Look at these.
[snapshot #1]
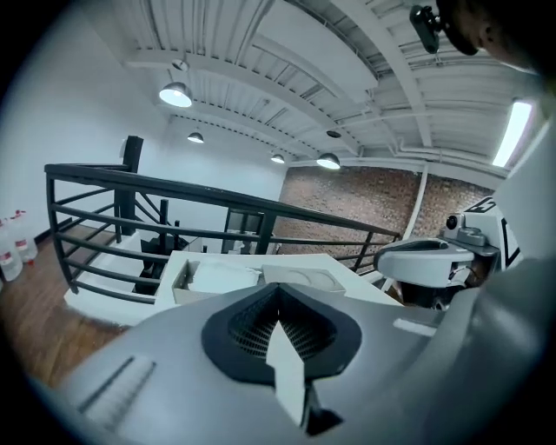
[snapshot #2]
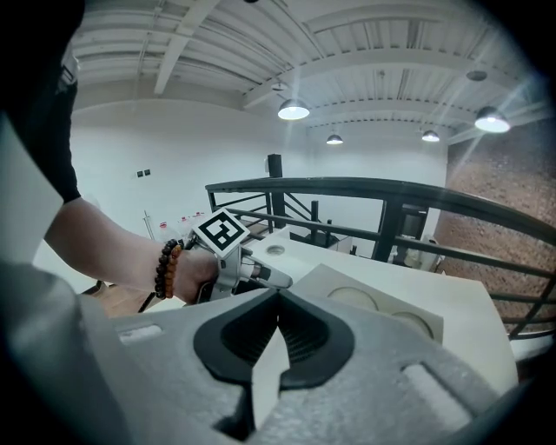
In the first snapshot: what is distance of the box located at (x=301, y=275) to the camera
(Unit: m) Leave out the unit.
0.39
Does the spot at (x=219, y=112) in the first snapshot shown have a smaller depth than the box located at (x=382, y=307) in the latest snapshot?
Nope.
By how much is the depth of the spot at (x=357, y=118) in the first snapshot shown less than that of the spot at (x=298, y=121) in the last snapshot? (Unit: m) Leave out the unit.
2.01
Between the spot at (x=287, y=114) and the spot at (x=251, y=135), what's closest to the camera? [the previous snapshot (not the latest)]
spot at (x=287, y=114)
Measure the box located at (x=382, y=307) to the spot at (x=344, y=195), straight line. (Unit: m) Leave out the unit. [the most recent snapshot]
0.43
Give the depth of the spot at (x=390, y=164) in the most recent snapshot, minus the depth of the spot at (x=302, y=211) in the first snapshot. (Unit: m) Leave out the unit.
2.97
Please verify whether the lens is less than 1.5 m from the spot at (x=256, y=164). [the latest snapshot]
Nope.
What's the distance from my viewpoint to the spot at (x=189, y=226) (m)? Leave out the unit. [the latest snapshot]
2.07
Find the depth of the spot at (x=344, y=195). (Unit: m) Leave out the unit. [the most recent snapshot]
0.49
